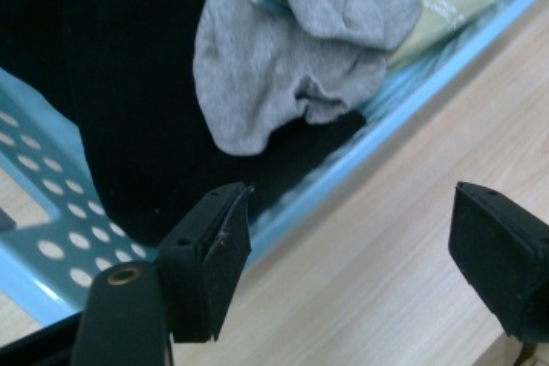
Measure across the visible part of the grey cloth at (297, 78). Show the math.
Actual size ≈ 10.8 cm
Edges: (194, 78), (383, 78)
Size in the image = 383 - 194 = 189 px
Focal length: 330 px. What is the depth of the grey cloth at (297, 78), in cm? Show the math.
Distance from the camera = focal length × actual size / size in the image = 330 × 10.8 / 189 = 18.9 cm
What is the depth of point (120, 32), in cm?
17.6
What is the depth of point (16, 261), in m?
0.11
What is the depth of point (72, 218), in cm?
14.4
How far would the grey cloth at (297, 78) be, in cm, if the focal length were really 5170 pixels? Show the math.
Distance from the camera = focal length × actual size / size in the image = 5170 × 10.8 / 189 = 295.4 cm
